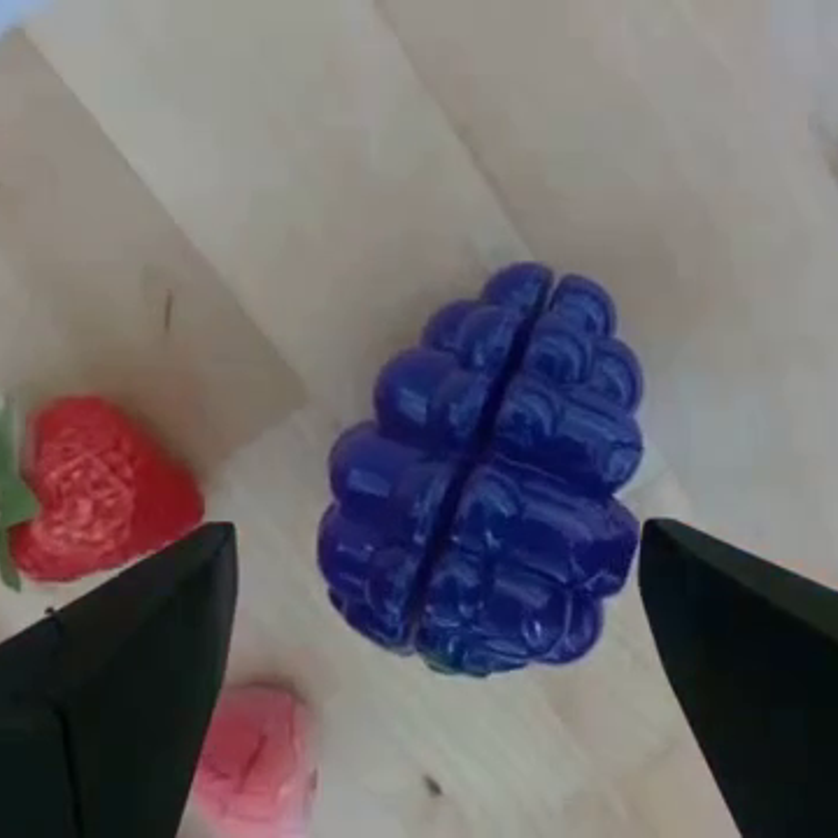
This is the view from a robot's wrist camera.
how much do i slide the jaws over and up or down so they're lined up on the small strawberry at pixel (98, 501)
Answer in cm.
Left: 5.3 centimeters, then up: 0.2 centimeters.
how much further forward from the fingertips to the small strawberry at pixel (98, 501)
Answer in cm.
Around 1.2 centimeters.
